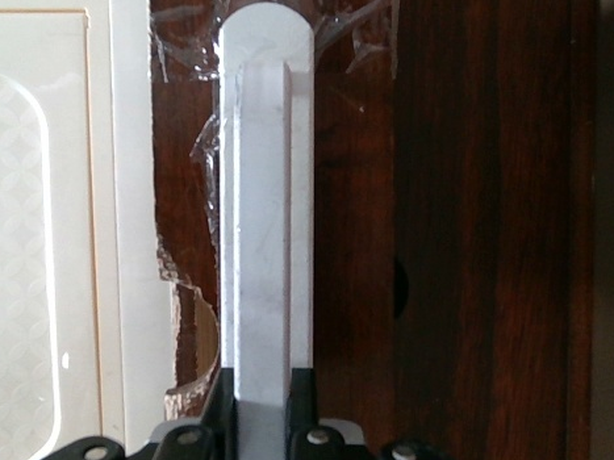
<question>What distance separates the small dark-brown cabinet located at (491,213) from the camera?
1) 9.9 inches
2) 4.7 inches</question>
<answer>1</answer>
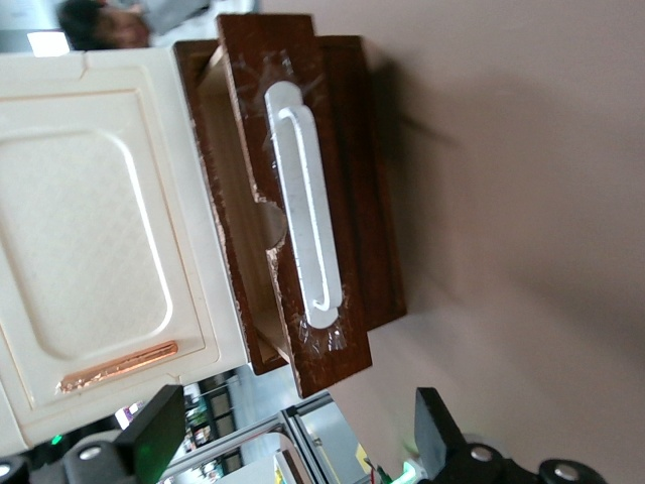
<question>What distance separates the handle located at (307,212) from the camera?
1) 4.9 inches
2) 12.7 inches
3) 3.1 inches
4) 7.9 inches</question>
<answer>2</answer>
